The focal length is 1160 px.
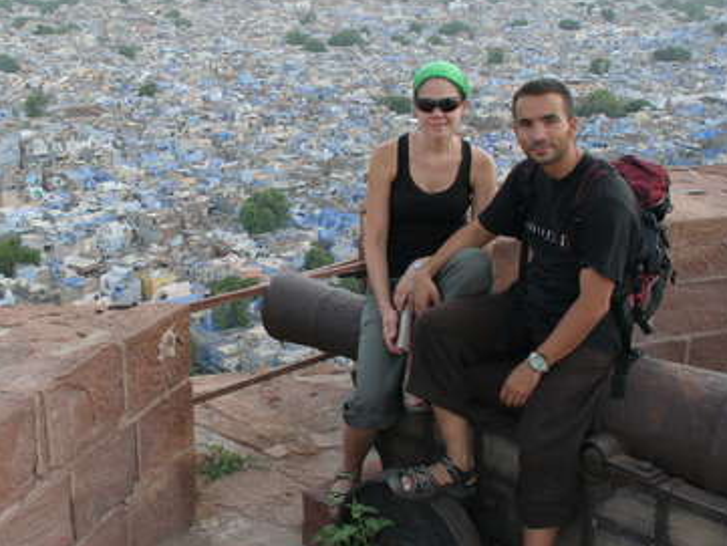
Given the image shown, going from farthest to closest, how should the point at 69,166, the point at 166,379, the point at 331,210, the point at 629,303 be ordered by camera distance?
the point at 69,166, the point at 331,210, the point at 166,379, the point at 629,303

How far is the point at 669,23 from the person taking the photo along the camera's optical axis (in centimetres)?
6057

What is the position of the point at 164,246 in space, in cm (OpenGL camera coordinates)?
(-455, 60, -2616)

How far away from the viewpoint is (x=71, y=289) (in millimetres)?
21960

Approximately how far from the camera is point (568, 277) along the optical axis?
2.31 m

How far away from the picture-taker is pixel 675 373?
226cm

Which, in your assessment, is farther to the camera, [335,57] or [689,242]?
[335,57]

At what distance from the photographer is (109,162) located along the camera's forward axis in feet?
120

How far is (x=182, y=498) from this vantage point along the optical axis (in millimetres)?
2849

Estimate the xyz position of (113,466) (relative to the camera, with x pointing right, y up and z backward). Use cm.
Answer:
(-55, -43, -254)

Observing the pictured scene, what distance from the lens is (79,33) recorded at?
220 ft

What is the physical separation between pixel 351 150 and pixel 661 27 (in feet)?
94.6

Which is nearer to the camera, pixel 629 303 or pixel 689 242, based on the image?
pixel 629 303

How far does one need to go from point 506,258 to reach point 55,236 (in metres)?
24.7

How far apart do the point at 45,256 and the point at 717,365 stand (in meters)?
23.2

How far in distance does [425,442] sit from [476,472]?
0.17m

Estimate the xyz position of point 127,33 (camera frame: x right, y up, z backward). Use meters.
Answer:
(-13.67, 13.94, -66.29)

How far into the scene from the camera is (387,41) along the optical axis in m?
60.0

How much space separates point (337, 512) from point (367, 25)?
211ft

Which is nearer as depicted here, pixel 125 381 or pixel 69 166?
pixel 125 381

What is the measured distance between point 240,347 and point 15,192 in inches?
872

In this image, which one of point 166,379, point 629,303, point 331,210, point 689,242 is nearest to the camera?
point 629,303

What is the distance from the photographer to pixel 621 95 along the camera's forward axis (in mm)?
40817
